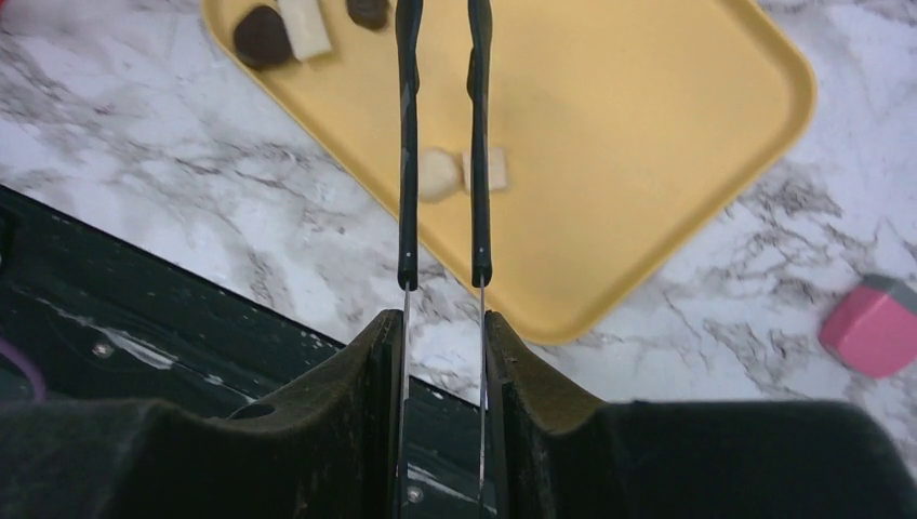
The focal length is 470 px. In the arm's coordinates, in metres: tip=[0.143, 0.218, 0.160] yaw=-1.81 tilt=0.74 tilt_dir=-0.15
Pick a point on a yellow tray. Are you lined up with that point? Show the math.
Yellow tray: at (654, 91)
Going straight down, the gripper lands at: (474, 259)
Gap right in the picture: about 0.106 m
Gap up in the picture: about 0.099 m
Picture right, in the arm's axes = (cos(yaw), sin(yaw)) = (cos(-1.81), sin(-1.81)) = (-0.237, -0.972)
Picture up, in the arm's axes = (-sin(yaw), cos(yaw)) = (0.972, -0.237)
Move = gap right * picture right + gap up * picture up = 0.106 * (-0.237, -0.972) + 0.099 * (0.972, -0.237) = (0.071, -0.126) m
Target = tip + move = (0.143, 0.218) + (0.071, -0.126) = (0.214, 0.092) m
Length of the move = sqrt(0.071^2 + (-0.126)^2) = 0.145 m
Lined up (within 0.02 m)? 0.145 >= 0.02, so no
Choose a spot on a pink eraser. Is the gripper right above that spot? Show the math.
Pink eraser: at (867, 334)
Going straight down, the gripper lands at: (474, 259)
Gap right in the picture: about 0.227 m
Gap up in the picture: about -0.041 m
Picture right, in the arm's axes = (cos(yaw), sin(yaw)) = (cos(-1.81), sin(-1.81)) = (-0.237, -0.972)
Picture up, in the arm's axes = (-sin(yaw), cos(yaw)) = (0.972, -0.237)
Move = gap right * picture right + gap up * picture up = 0.227 * (-0.237, -0.972) + (-0.041) * (0.972, -0.237) = (-0.094, -0.211) m
Target = tip + move = (0.143, 0.218) + (-0.094, -0.211) = (0.049, 0.007) m
Length of the move = sqrt((-0.094)^2 + (-0.211)^2) = 0.231 m
Lined up (within 0.02 m)? 0.231 >= 0.02, so no
